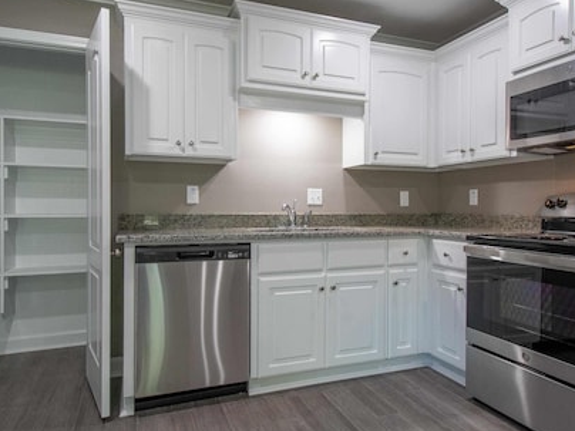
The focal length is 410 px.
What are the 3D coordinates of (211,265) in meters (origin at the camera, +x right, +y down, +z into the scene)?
(-0.42, 0.27, 2.25)

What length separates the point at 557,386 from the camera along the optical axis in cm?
192

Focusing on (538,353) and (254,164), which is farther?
(254,164)

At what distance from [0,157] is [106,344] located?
1.70 meters

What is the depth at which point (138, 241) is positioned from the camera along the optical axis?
211 centimetres

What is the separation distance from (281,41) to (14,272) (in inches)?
96.2

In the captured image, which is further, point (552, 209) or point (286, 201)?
point (286, 201)

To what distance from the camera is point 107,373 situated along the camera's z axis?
2078 mm

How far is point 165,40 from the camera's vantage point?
2398 mm

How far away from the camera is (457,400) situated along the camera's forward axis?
240 centimetres

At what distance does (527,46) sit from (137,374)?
9.14ft

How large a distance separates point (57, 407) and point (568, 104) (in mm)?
3118

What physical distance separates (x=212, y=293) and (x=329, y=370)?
0.92 meters

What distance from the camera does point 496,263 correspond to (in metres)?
2.24

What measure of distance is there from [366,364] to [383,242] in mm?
789

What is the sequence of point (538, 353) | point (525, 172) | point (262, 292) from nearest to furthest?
1. point (538, 353)
2. point (262, 292)
3. point (525, 172)

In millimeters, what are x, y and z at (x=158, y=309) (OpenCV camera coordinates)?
(-683, 490, 2164)

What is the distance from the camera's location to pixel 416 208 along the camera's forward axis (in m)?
3.53

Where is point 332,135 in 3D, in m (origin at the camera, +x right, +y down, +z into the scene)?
(0.34, -0.63, 3.21)

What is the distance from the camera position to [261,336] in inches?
94.0

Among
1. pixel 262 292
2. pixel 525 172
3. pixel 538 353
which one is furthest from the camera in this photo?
pixel 525 172

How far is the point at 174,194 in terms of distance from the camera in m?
2.78

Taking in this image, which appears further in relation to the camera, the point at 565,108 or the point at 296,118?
the point at 296,118
